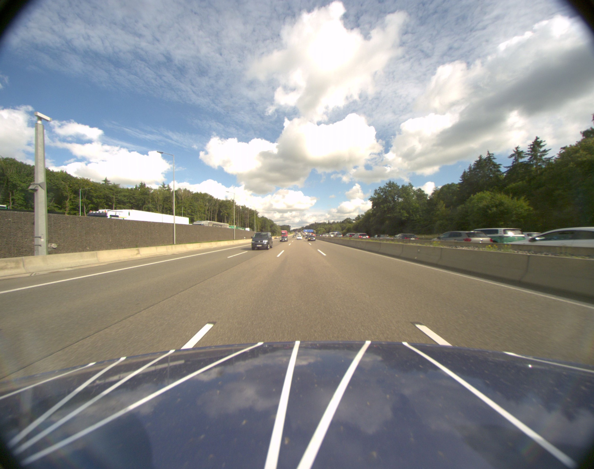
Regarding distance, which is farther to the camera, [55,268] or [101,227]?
[101,227]

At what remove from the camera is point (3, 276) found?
9.00 meters

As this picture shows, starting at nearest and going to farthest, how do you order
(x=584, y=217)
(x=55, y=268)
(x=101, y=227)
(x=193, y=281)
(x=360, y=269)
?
(x=193, y=281) → (x=360, y=269) → (x=55, y=268) → (x=101, y=227) → (x=584, y=217)

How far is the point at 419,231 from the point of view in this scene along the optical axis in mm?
74014

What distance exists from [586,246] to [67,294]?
52.6ft

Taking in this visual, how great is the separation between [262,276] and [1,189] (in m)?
133

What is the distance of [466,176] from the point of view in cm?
7613

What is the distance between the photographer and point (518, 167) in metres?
54.9

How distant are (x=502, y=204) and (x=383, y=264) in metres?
40.2

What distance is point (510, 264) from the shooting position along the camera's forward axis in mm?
6329

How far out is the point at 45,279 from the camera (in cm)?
915

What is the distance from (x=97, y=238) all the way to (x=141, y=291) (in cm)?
1566

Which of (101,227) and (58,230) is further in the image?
(101,227)

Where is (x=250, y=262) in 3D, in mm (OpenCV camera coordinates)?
(-2971, 1612, 12973)

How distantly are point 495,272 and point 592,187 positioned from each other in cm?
3336

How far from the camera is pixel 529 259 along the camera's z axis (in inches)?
234

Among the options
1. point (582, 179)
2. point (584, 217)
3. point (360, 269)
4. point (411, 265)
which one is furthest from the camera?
point (582, 179)

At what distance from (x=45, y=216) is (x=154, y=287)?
35.2 ft

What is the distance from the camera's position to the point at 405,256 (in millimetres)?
12306

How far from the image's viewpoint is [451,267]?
8.51 meters

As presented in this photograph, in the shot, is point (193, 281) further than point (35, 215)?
No

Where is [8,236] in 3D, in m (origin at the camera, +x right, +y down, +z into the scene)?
(-16.68, -0.02, 12.00)

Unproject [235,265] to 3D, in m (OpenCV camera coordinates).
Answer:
(-3.60, 1.63, 11.92)
